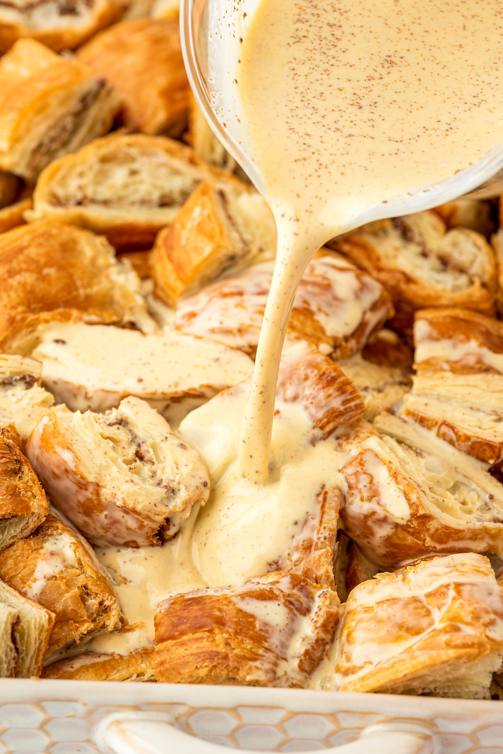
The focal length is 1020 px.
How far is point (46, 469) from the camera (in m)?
0.240
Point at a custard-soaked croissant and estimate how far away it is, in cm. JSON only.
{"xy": [126, 187], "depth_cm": 33.5}
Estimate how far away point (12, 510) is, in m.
0.225
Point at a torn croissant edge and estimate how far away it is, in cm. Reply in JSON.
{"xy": [246, 632], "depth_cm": 21.7}
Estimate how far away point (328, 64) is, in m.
0.218
